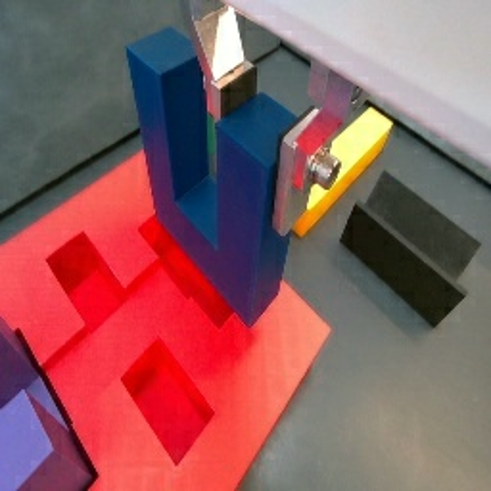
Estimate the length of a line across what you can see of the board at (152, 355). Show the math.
Physical size: about 23.3 cm
Edges: (19, 234), (258, 450)
Size in the image = sqrt((258 - 19)^2 + (450 - 234)^2) = 322 px
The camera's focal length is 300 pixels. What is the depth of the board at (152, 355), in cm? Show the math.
Depth = focal length * physical size / size in the image = 300 * 23.3 / 322 = 21.7 cm
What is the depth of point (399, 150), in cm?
45.4
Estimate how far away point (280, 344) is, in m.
0.229
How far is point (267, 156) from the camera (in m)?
0.122
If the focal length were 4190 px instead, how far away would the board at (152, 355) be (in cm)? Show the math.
Depth = focal length * physical size / size in the image = 4190 * 23.3 / 322 = 303.2 cm
